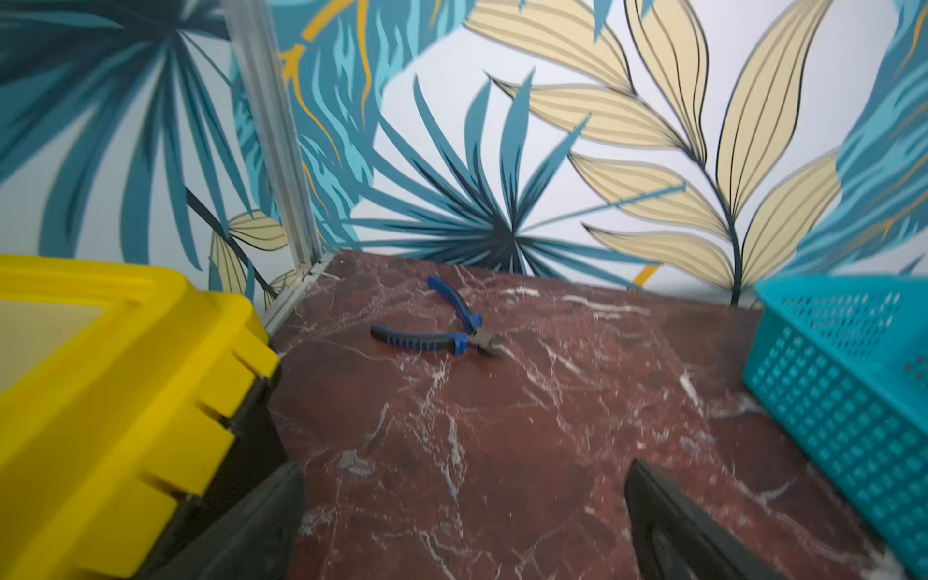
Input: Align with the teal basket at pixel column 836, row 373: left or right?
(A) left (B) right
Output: B
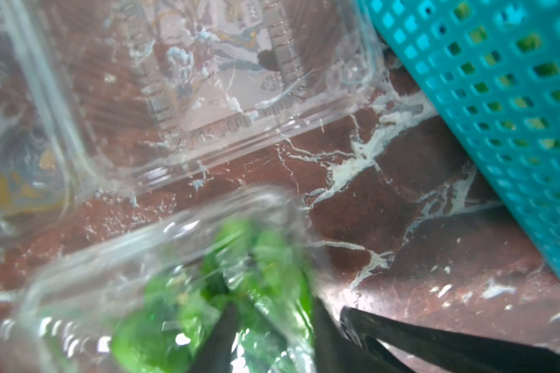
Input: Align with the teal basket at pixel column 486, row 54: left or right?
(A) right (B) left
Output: A
